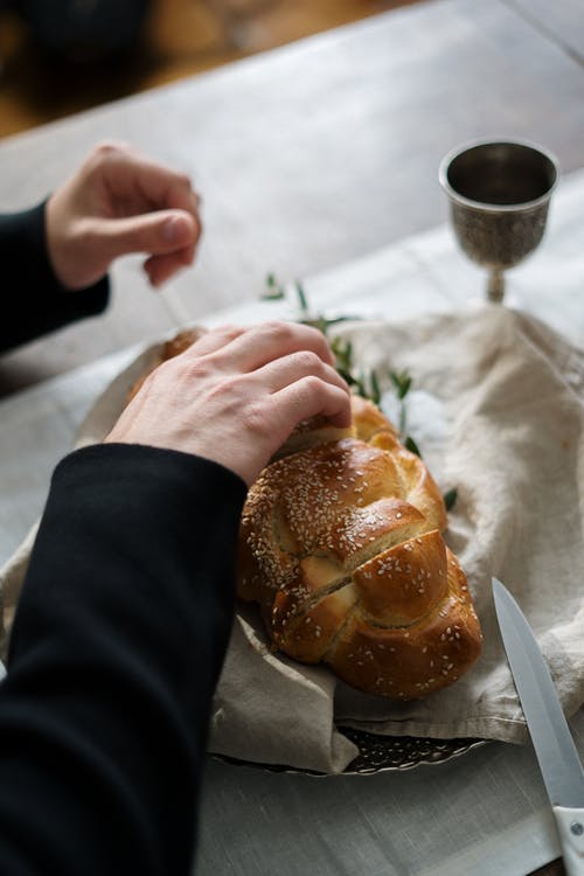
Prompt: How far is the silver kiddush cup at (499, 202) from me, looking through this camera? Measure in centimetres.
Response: The z-distance from the camera to the silver kiddush cup at (499, 202) is 102 cm.

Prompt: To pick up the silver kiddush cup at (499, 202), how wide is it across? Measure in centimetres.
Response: Edge to edge, the silver kiddush cup at (499, 202) spans 6 cm.

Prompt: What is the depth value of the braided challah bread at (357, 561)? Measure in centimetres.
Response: The range from the camera to the braided challah bread at (357, 561) is 81 cm.

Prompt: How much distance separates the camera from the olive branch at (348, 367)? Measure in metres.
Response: Along the camera's viewing axis, the olive branch at (348, 367) is 0.99 m out.

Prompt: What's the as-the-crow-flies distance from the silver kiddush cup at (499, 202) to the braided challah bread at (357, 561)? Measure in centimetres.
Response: The estimated distance from the braided challah bread at (357, 561) to the silver kiddush cup at (499, 202) is 32 cm.

